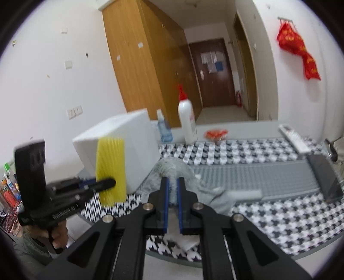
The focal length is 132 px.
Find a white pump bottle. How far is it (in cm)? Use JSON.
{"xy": [187, 120], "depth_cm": 41.4}
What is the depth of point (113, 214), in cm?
25.3
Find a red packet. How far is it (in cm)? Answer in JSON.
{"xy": [216, 133], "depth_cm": 42.8}
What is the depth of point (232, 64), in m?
2.839
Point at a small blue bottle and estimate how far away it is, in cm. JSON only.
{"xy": [163, 127], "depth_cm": 49.4}
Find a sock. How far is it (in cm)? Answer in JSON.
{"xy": [172, 170], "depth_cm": 14.1}
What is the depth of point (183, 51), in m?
2.504
